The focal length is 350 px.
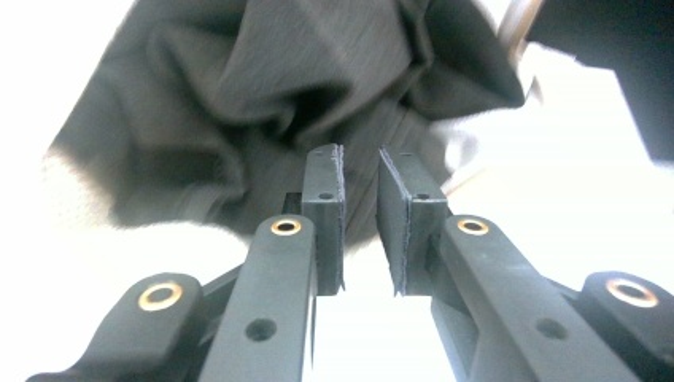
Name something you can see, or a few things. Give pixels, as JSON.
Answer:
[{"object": "dark garment", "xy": [263, 102]}]

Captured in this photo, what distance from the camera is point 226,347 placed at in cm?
4.9

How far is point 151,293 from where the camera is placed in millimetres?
62

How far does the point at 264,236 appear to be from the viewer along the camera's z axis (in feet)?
0.245

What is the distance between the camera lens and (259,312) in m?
0.055

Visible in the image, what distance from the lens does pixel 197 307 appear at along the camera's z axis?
2.38 inches

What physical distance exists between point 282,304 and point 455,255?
3.6 cm

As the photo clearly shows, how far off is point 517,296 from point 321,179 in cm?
5.7

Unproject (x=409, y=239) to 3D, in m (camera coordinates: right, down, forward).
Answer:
(0.018, 0.012, 0.086)

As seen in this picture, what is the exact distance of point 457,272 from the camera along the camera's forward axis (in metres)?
0.069

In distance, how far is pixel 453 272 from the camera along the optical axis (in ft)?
0.233

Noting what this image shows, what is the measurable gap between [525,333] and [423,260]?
0.126 feet

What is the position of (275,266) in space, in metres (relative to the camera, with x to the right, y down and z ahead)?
(-0.012, 0.014, 0.066)

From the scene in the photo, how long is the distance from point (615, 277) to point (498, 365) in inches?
1.23

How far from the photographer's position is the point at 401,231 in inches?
3.50
